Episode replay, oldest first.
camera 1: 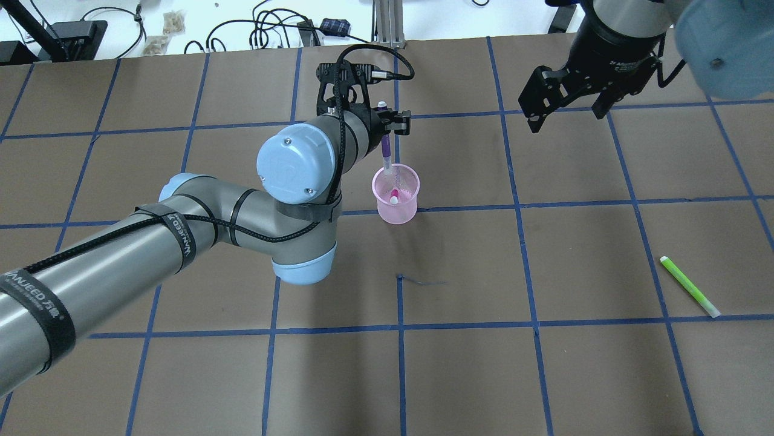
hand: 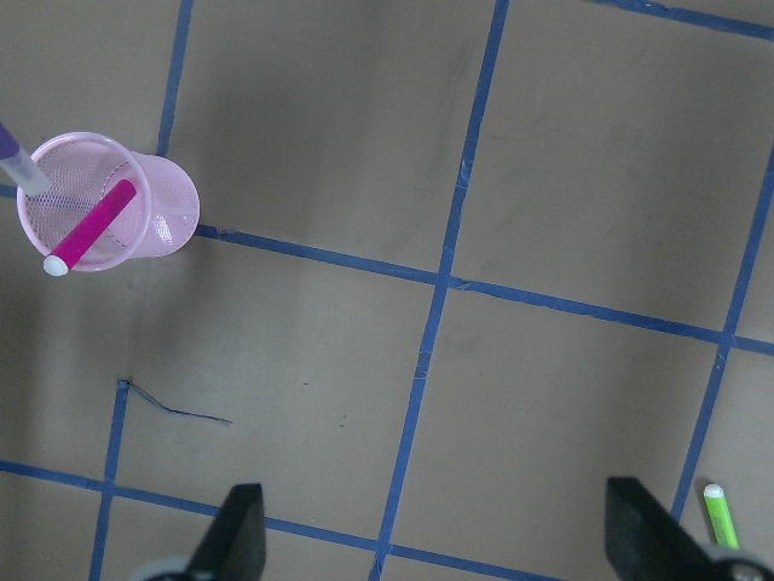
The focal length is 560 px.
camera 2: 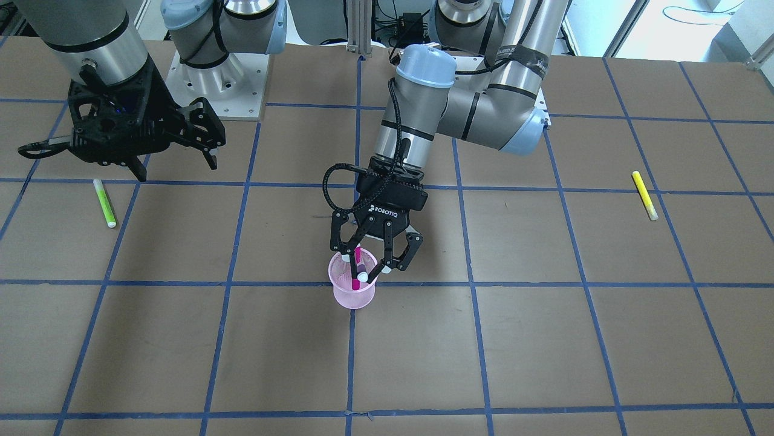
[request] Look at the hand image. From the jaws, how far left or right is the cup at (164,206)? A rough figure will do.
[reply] left: 166 mm
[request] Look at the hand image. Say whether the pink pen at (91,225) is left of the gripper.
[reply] yes
